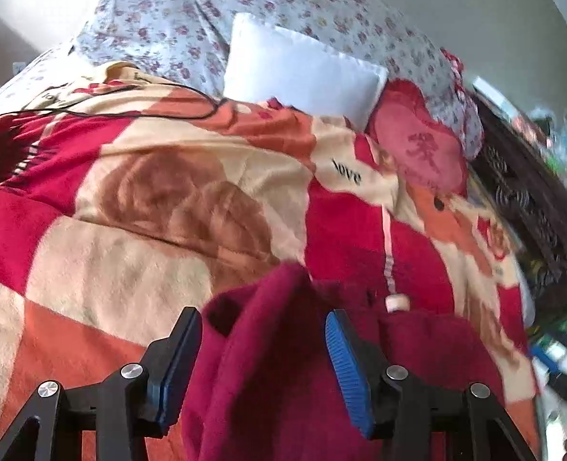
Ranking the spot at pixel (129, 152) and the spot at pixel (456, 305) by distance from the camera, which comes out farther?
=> the spot at pixel (456, 305)
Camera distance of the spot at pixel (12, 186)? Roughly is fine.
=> 21 centimetres
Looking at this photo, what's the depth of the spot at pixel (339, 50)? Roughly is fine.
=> 68 centimetres
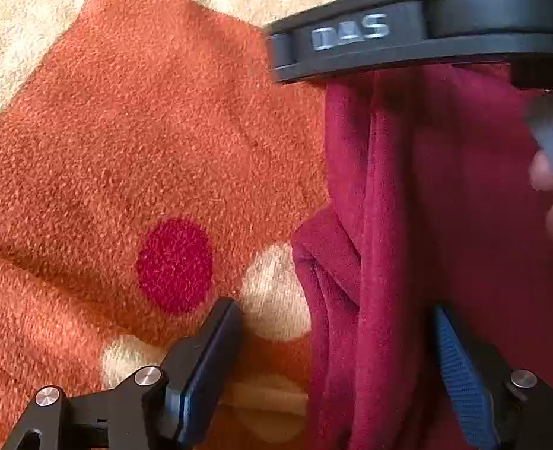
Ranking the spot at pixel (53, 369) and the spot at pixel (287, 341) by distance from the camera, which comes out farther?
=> the spot at pixel (287, 341)
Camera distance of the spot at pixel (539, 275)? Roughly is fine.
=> 12 centimetres
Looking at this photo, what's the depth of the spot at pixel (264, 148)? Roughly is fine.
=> 15 centimetres
